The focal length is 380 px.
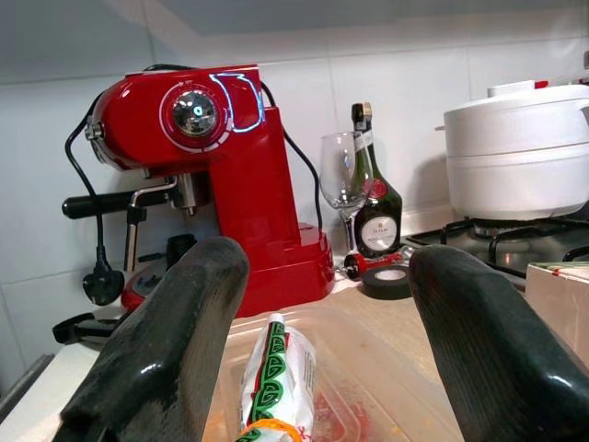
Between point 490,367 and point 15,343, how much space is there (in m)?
0.66

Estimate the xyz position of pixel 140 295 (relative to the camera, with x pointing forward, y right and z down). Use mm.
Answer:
(437, -183, 86)

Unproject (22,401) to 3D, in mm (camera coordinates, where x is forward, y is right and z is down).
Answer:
(322, -236, 154)

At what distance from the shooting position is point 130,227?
1.355 ft

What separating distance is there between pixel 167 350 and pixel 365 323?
334 mm

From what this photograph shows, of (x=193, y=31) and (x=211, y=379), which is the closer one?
(x=211, y=379)

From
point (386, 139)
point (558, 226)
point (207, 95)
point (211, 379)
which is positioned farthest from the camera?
point (386, 139)

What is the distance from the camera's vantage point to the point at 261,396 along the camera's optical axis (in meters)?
0.14

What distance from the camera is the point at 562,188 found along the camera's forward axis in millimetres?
489

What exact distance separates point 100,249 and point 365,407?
0.36 metres

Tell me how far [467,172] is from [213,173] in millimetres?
360

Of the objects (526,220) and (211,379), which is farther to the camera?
(526,220)

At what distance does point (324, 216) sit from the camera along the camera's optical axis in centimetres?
58.7

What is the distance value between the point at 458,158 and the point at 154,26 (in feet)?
1.63

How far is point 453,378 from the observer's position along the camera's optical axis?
0.08 metres

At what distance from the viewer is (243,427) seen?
132 mm

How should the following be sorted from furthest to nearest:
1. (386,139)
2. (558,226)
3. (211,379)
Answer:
(386,139), (558,226), (211,379)

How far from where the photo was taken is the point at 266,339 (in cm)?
17.9

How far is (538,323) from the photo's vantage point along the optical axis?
0.06 m

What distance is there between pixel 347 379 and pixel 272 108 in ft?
0.99

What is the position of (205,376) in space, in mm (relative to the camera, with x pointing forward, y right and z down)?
(72, -18, 30)

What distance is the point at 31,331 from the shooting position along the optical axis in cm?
53.7

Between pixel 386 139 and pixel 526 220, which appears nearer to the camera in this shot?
pixel 526 220
